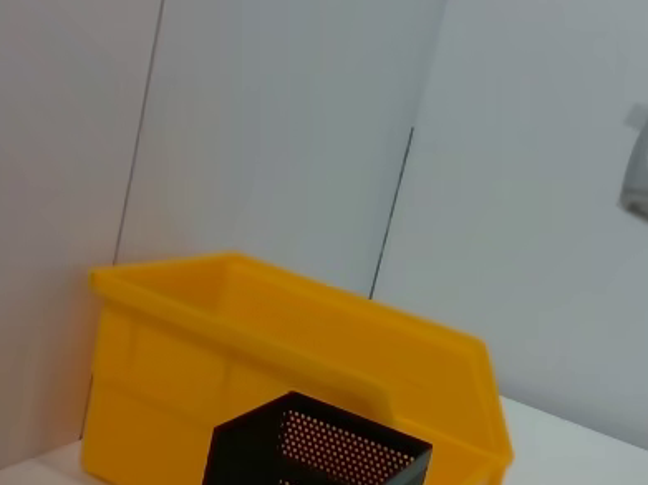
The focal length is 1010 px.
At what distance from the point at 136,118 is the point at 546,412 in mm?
532

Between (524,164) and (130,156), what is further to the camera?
(524,164)

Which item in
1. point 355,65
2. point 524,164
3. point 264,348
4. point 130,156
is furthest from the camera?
point 524,164

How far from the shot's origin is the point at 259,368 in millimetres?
499

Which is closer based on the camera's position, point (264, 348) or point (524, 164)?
point (264, 348)

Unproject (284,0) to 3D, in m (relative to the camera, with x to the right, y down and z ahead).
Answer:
(-0.026, -0.160, 0.670)

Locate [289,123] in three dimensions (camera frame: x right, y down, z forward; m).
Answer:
(-0.025, -0.086, 0.727)

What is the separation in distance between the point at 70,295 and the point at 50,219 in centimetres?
5.4

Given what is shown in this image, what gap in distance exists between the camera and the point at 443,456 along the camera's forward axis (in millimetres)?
587

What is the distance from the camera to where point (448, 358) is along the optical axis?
59.1cm

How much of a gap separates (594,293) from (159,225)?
1.459 feet

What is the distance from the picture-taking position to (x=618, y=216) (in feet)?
2.890

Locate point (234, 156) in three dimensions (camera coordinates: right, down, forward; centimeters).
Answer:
(-6.0, -5.7, 67.2)

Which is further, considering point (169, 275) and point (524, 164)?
point (524, 164)

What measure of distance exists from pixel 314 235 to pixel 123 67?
1.015 feet

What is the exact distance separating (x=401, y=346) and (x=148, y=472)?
6.52 inches

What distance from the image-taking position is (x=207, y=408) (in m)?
0.519

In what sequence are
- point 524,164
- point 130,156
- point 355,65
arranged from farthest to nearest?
point 524,164, point 355,65, point 130,156

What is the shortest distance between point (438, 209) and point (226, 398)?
47.5 cm

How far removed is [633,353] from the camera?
89.3 cm

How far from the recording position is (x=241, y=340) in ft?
1.646

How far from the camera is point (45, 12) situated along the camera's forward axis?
0.480 m

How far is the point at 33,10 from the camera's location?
473 millimetres
